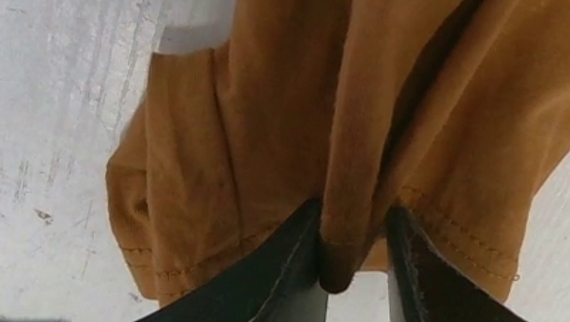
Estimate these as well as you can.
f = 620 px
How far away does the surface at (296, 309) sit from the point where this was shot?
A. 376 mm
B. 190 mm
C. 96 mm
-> C.
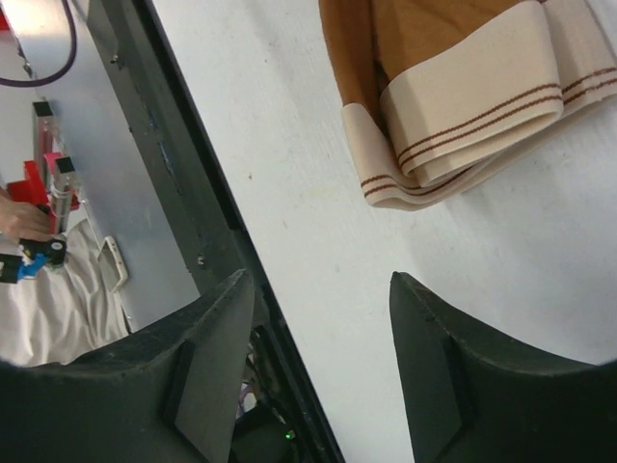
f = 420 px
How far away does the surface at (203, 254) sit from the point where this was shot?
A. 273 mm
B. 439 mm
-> B.
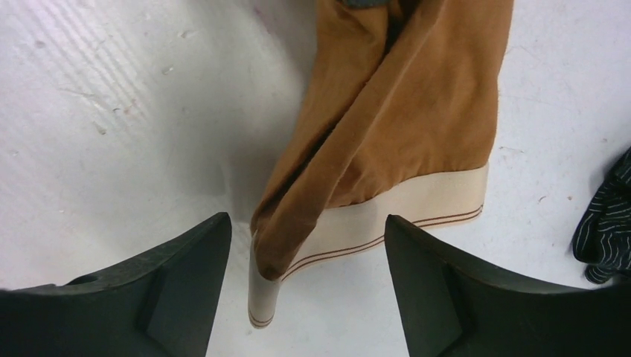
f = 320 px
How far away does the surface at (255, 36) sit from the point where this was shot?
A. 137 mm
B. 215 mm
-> A.
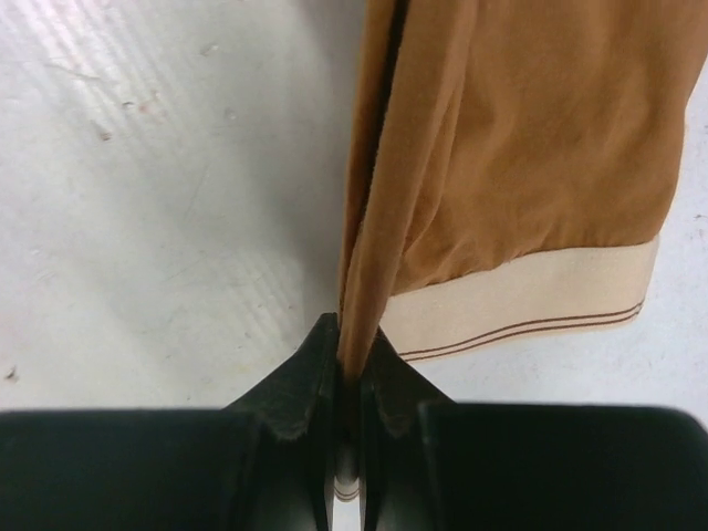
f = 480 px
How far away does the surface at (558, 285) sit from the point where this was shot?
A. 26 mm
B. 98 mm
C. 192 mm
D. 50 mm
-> C.
